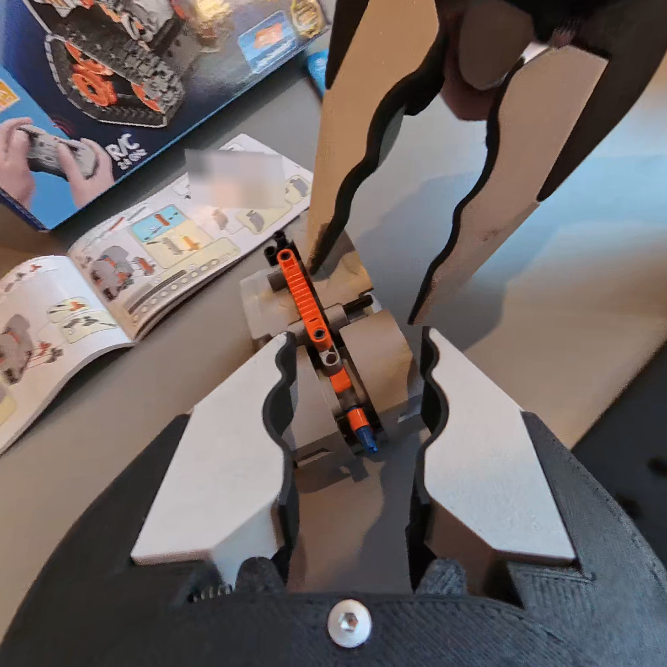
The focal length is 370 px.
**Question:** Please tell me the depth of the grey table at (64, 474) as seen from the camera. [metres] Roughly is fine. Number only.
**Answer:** 0.22

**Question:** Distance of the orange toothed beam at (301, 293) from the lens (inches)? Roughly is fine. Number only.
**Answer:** 7

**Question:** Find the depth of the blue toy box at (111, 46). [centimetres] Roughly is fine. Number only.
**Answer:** 30

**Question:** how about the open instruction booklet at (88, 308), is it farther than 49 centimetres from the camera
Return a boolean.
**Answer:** False

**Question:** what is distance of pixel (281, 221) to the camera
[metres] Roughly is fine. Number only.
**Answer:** 0.29

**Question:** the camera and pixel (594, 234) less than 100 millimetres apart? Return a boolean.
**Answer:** False

